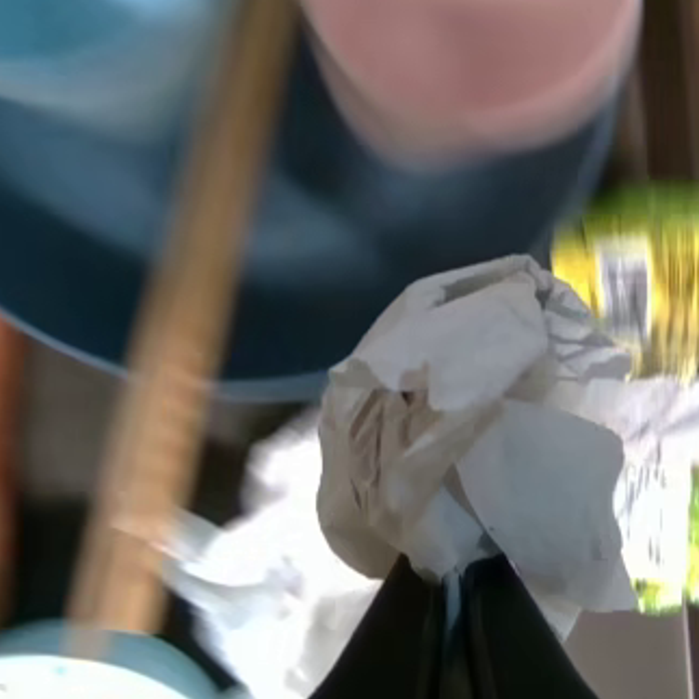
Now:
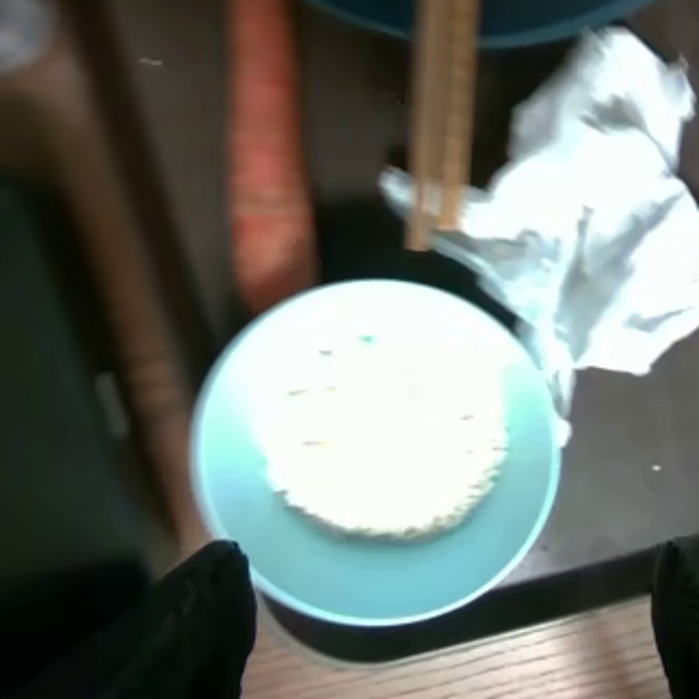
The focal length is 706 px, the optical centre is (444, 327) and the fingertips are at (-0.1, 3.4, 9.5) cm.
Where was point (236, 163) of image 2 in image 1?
out of view
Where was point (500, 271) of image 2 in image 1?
[226, 619]
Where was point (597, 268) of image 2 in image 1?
[341, 623]
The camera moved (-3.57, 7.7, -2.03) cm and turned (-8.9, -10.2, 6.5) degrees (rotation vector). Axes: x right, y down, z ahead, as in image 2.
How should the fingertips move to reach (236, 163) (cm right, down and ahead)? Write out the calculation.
Same point in image 1: out of view, so can't triangulate
Depth ≈ 23.7 cm
Right of the camera = (x − centre x) × depth ÷ focal length = (236 − 444) × 23.7 ÷ 706 = -7.0 cm
Down from the camera = (y − centre y) × depth ÷ focal length = (163 − 327) × 23.7 ÷ 706 = -5.5 cm
Offset = (right, down, depth) − fingertips = (-7.0, -5.5, 23.7) − (-0.1, 3.4, 9.5) = (-6.9, -8.9, 14.2) cm
Is that point where the fingertips would close? no
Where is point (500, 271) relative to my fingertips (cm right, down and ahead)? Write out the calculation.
Same point in image 1: (226, 619)
Lens distortion: small
Without the rotation = (226, 619) rotated by (8.9, 10.2, -6.5) degrees = (390, 504)
Shift in y = 504 − 271 = 233 px
Pixels from centre = 504 − 327 = 177 px
Depth = (focal length × move down − pixels from centre × move ahead) ÷ shift = (706 × 7.7 − 177 × (-2.03)) ÷ 233 = (5436.2 − (-359.31)) ÷ 233 = 5795.51 ÷ 233 = 24.9 cm
Right of the camera = (x − centre x) × depth ÷ focal length = (500 − 444) × 24.9 ÷ 706 = 2.0 cm
Down from the camera = (y − centre y) × depth ÷ focal length = (271 − 327) × 24.9 ÷ 706 = -2.0 cm
Offset = (right, down, depth) − fingertips = (2.0, -2.0, 24.9) − (-0.1, 3.4, 9.5) = (2.1, -5.4, 15.4) cm
Is that point where the fingertips would close? no
